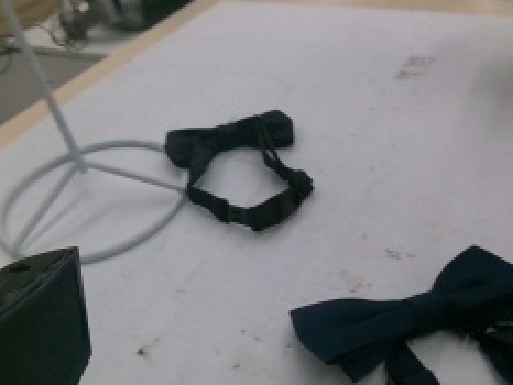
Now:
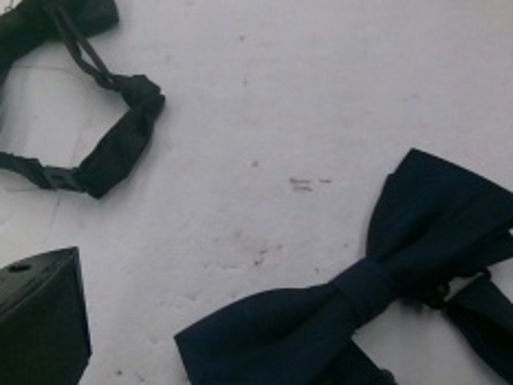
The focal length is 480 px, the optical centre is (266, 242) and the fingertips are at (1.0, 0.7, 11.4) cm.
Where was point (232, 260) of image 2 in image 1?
[336, 286]
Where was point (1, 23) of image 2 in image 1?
[223, 128]
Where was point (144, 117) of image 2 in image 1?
[298, 194]
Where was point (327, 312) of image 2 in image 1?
[396, 311]
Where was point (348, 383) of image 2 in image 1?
[401, 367]
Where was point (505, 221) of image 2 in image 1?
out of view
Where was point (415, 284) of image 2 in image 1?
[462, 314]
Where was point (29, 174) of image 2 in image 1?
[215, 209]
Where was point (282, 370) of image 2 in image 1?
[360, 332]
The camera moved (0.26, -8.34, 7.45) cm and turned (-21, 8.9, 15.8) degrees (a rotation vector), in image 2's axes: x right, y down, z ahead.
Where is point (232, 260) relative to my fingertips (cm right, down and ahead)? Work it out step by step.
Match in image 1: (336, 286)
Lens distortion: small
Corrected for the turn = (336, 286) rotated by (21, -8.9, -15.8) degrees = (247, 98)
Shift in y = 98 - 260 = -162 px
Pixels from centre = 98 - 242 = -144 px
Depth = (focal length × move down - pixels from centre × move ahead) / shift = (480 × (-8.34) - (-144) × 7.45) / (-162) = (-4003.2 - (-1072.8)) / (-162) = -2930.4 / (-162) = 18.1 cm
Right of the camera = (x - centre x) × depth / focal length = (232 - 266) × 18.1 / 480 = -1.3 cm
Down from the camera = (y - centre y) × depth / focal length = (260 - 242) × 18.1 / 480 = 0.7 cm
Offset = (right, down, depth) - fingertips = (-1.3, 0.7, 18.1) - (1.0, 0.7, 11.4) = (-2.3, 0.0, 6.7) cm
Would the fingertips close on that exact spot? no
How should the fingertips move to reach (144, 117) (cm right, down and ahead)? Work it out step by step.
Match in image 1: (298, 194)
Lens distortion: small
Corrected for the turn = (298, 194) rotated by (21, -8.9, -15.8) degrees = (180, 5)
Shift in y = 5 - 117 = -112 px
Pixels from centre = 5 - 242 = -237 px
Depth = (focal length × move down - pixels from centre × move ahead) / shift = (480 × (-8.34) - (-237) × 7.45) / (-112) = (-4003.2 - (-1765.65)) / (-112) = -2237.55 / (-112) = 20.0 cm
Right of the camera = (x - centre x) × depth / focal length = (144 - 266) × 20.0 / 480 = -5.1 cm
Down from the camera = (y - centre y) × depth / focal length = (117 - 242) × 20.0 / 480 = -5.2 cm
Offset = (right, down, depth) - fingertips = (-5.1, -5.2, 20.0) - (1.0, 0.7, 11.4) = (-6.1, -5.9, 8.6) cm
Would the fingertips close on that exact spot? no
